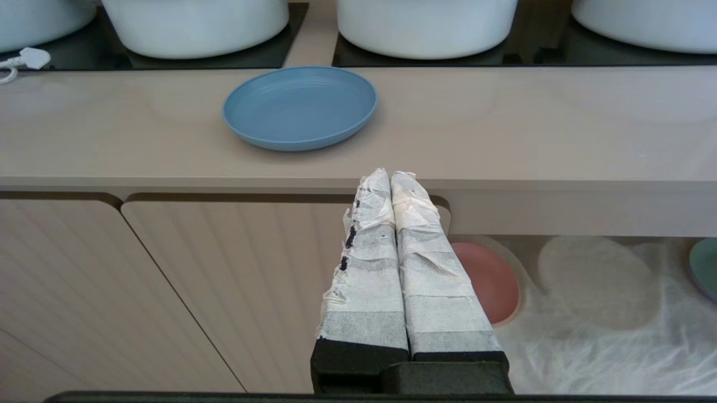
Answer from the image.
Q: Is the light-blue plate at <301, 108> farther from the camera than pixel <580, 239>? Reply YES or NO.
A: NO
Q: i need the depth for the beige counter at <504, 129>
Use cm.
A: Maybe 46.4 centimeters.
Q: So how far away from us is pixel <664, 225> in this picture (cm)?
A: It's 44.1 centimeters away.
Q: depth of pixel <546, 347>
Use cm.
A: That's 71.8 centimeters.
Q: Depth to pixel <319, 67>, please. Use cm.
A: I'd estimate 53.8 centimeters.
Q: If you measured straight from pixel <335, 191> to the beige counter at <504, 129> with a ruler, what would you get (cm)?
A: They're about 22.9 centimeters apart.
